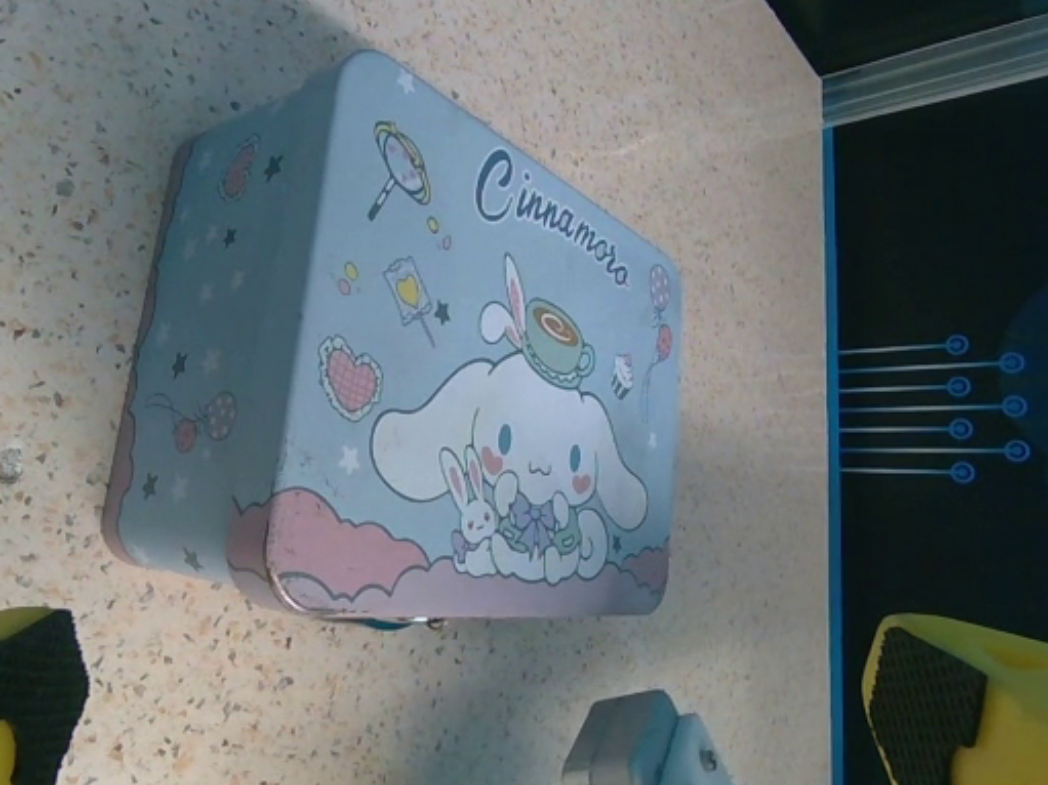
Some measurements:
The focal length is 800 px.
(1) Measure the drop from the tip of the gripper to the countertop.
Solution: 0.144 metres.
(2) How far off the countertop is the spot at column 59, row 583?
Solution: 0.000 metres.
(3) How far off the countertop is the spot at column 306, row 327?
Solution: 0.074 metres.
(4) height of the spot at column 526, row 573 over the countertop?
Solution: 0.075 metres.
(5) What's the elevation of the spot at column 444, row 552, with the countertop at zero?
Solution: 0.075 metres.
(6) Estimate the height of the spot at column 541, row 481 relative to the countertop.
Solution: 0.075 metres.
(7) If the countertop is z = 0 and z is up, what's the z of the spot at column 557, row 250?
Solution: 0.076 metres.
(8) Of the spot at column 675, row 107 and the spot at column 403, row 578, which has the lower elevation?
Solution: The spot at column 675, row 107.
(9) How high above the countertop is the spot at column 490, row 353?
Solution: 0.075 metres.
